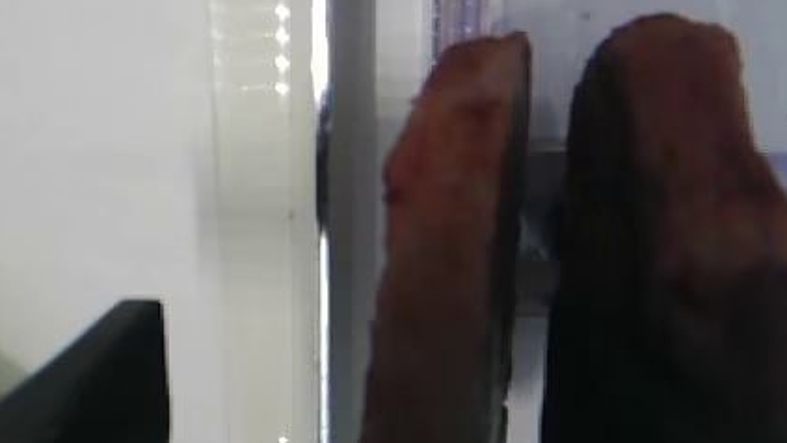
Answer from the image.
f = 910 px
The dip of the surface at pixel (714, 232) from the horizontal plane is 47 degrees.
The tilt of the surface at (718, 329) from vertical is 65 degrees.
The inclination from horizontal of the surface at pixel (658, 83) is 70 degrees.
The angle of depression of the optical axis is 76 degrees.
